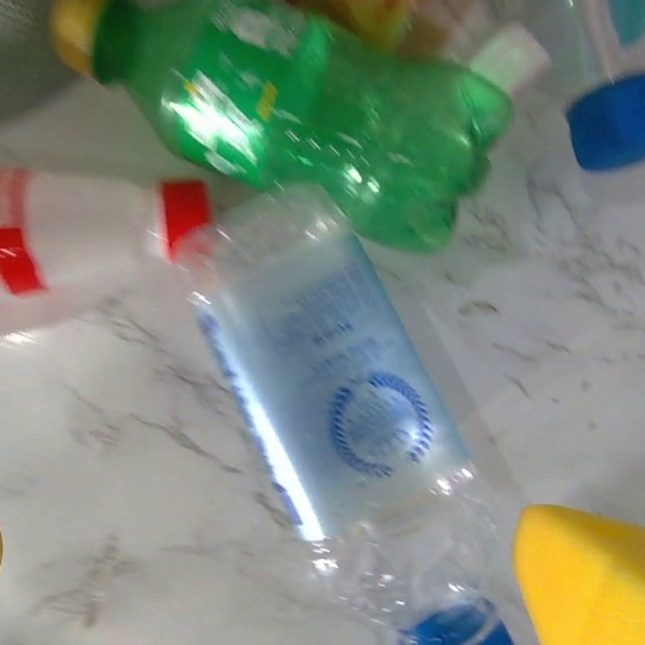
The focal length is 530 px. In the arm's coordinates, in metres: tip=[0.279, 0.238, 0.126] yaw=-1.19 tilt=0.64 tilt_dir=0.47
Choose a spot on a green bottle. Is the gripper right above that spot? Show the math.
Green bottle: pixel (258, 90)
Going straight down, the gripper lands at: (272, 496)
Gap right in the picture: about -0.003 m
Gap up in the picture: about 0.121 m
Picture right, in the arm's axes = (cos(yaw), sin(yaw)) = (cos(-1.19), sin(-1.19)) = (0.372, -0.928)
Picture up, in the arm's axes = (-sin(yaw), cos(yaw)) = (0.928, 0.372)
Move = gap right * picture right + gap up * picture up = -0.003 * (0.372, -0.928) + 0.121 * (0.928, 0.372) = (0.111, 0.048) m
New position = tip + move = (0.279, 0.238) + (0.111, 0.048) = (0.390, 0.286) m
Length of the move = sqrt(0.111^2 + 0.048^2) = 0.121 m
Lined up (within 0.02 m)? 0.121 >= 0.02, so no
